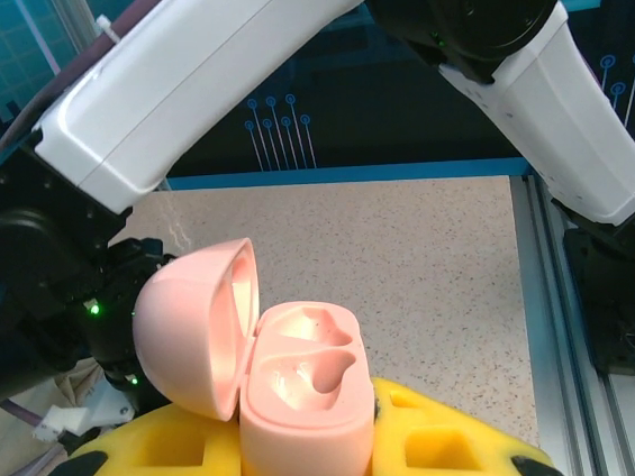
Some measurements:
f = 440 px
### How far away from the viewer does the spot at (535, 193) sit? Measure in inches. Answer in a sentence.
The estimated depth of the spot at (535, 193) from the camera is 24.8 inches.

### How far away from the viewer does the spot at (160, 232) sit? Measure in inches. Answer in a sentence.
The estimated depth of the spot at (160, 232) from the camera is 29.0 inches.

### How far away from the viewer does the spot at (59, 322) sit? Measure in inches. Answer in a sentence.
The estimated depth of the spot at (59, 322) from the camera is 9.9 inches.

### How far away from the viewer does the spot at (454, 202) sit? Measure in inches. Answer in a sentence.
The estimated depth of the spot at (454, 202) from the camera is 24.9 inches.

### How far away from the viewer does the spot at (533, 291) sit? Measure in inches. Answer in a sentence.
The estimated depth of the spot at (533, 291) from the camera is 19.0 inches.

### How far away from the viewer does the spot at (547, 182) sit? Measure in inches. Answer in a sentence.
The estimated depth of the spot at (547, 182) from the camera is 13.7 inches.

